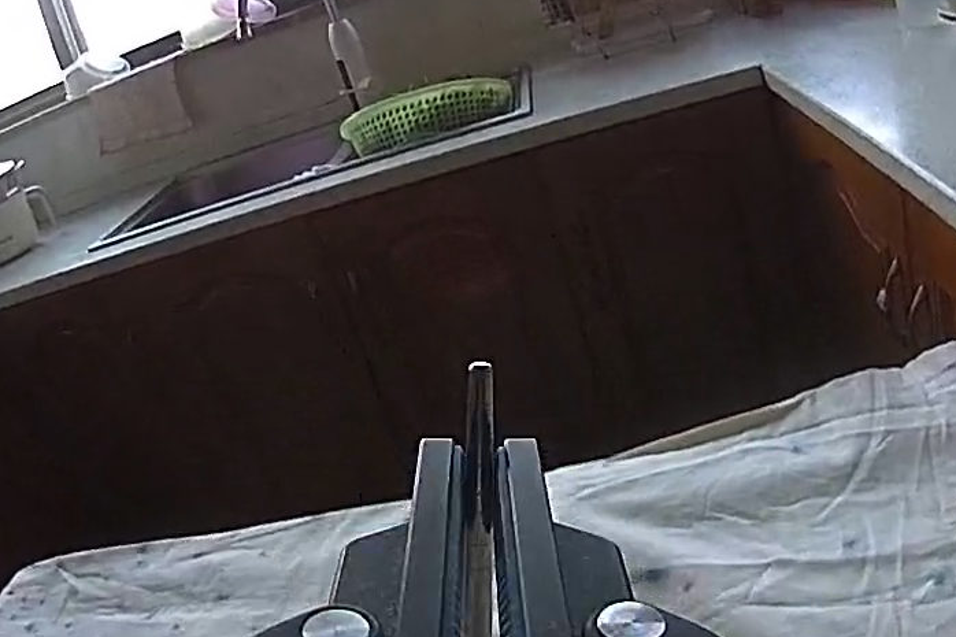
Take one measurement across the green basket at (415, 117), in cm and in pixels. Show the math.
True size ≈ 26.9 cm
Edges: (344, 140), (512, 86)
Size in the image = √((512 - 344)² + (140 - 86)²) = 176 px
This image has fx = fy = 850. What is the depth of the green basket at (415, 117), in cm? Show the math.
Depth = focal length · true size / size in the image = 850 · 26.9 / 176 = 129.9 cm
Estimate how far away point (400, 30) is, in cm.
157.4
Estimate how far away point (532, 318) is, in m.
1.218
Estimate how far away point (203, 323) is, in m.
1.262
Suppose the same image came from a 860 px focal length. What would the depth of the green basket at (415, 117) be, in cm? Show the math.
Depth = focal length · true size / size in the image = 860 · 26.9 / 176 = 131.4 cm
